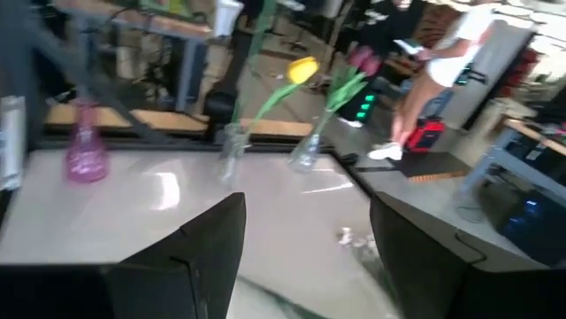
Ignore everything else; how wide is the bloom at (303, 67)? Tell me briefly.
=> The bloom at (303, 67) has a width of 3.2cm.
How far does the pink vase at (87, 156) sit from the bloom at (303, 67)? Tell me briefly.
=> Straight-line distance, the bloom at (303, 67) to the pink vase at (87, 156): 39.9cm.
wondering how long the bloom at (303, 67) is
Tell me briefly.
=> The actual length of the bloom at (303, 67) is close to 4.8cm.
